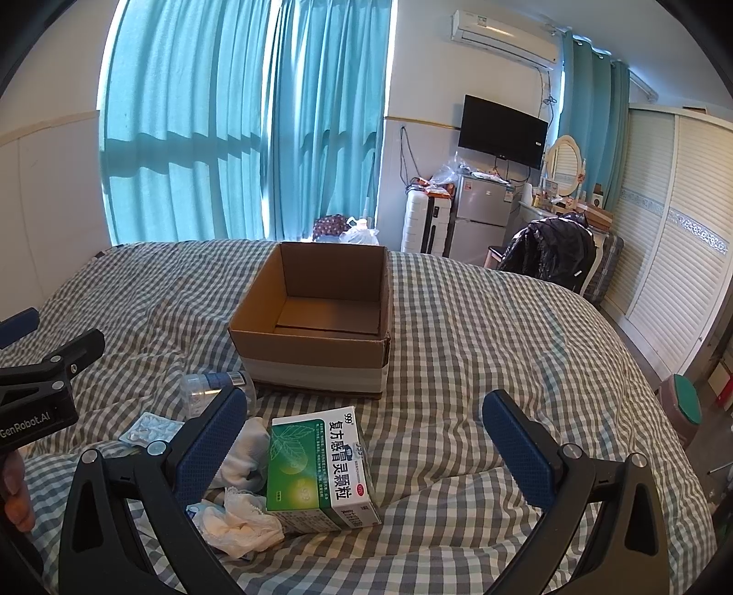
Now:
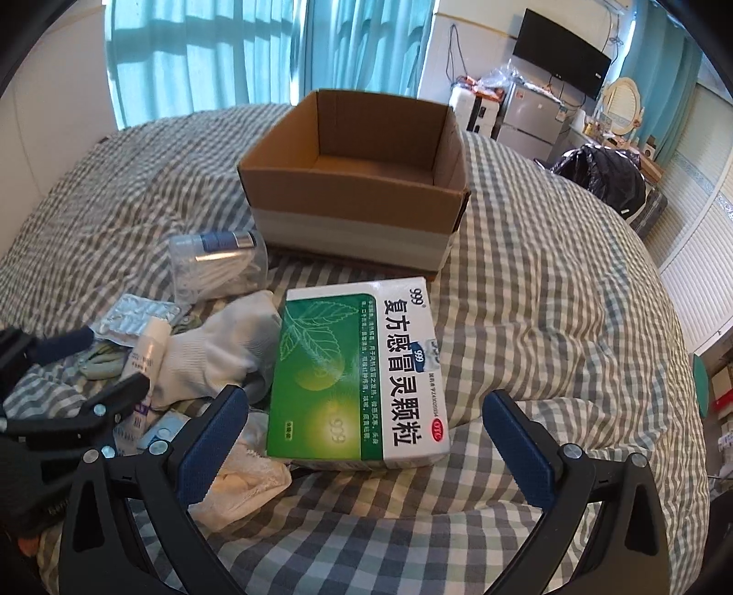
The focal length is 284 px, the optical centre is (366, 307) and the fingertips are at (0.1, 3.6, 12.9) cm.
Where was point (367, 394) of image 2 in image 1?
[321, 474]
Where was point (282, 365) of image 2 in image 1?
[272, 463]
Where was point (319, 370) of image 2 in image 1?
[293, 464]
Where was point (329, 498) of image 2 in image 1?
[310, 548]
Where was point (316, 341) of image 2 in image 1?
[291, 448]
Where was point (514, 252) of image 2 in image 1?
[446, 364]
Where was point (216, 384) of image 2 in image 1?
[230, 478]
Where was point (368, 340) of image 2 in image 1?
[320, 446]
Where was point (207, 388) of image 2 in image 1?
[223, 480]
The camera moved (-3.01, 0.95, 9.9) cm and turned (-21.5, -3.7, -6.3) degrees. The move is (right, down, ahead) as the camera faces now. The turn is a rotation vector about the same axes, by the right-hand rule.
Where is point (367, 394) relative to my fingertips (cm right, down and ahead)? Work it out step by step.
In image 1: (321, 474)
Lens distortion: too large to triangulate
Depth by eye ≈ 11.1 cm
Right of the camera = (x − centre x) × depth ÷ focal length = (367 − 366) × 11.1 ÷ 284 = 0.0 cm
Down from the camera = (y − centre y) × depth ÷ focal length = (394 − 307) × 11.1 ÷ 284 = 3.4 cm
Offset = (right, down, depth) − fingertips = (0.0, 3.4, 11.1) − (0.1, 3.6, 12.9) = (-0.1, -0.2, -1.8) cm
Would the fingertips close on that exact spot? yes
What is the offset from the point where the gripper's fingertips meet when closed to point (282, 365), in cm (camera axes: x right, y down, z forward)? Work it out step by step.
In image 1: (272, 463)
Lens distortion: too large to triangulate
Depth by eye ≈ 12.4 cm
Right of the camera ≈ -3.8 cm
Down from the camera ≈ 2.7 cm
Offset = (right, down, depth) − fingertips = (-3.8, 2.7, 12.4) − (0.1, 3.6, 12.9) = (-3.9, -0.9, -0.5) cm
Would the fingertips close on that exact spot? maybe
